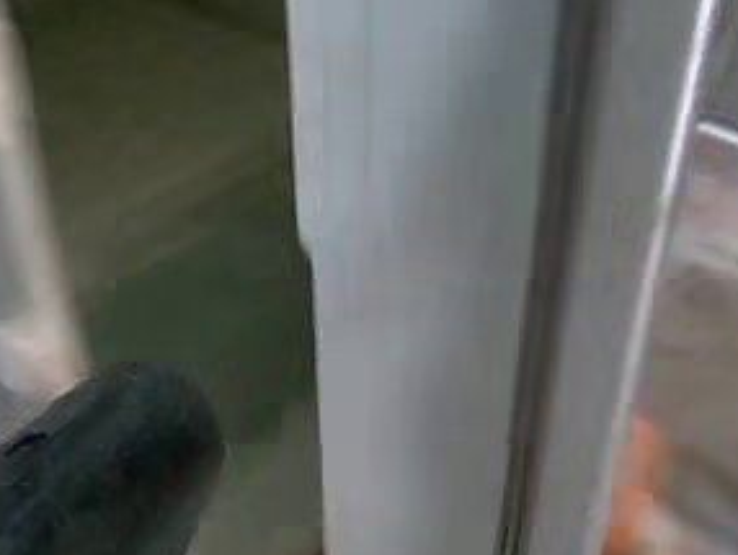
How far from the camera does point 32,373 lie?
493 millimetres

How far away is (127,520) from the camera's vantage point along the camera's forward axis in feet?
0.27

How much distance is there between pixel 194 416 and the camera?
98 millimetres

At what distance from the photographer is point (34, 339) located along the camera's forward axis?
0.47 metres

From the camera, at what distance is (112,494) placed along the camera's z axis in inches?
3.14

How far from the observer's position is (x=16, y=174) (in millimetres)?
424

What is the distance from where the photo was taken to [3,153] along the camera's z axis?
41.5 centimetres
